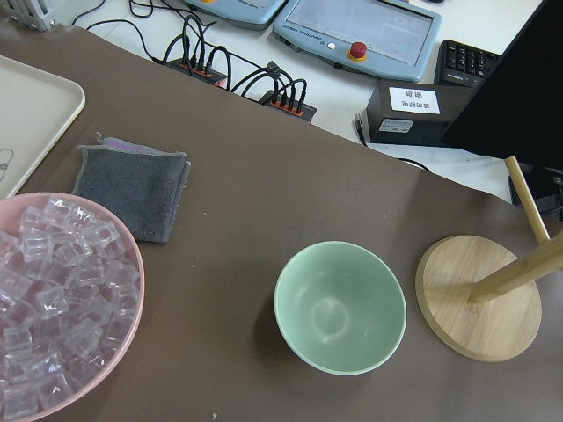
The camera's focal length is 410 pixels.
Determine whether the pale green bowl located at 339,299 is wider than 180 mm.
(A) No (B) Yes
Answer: (A)
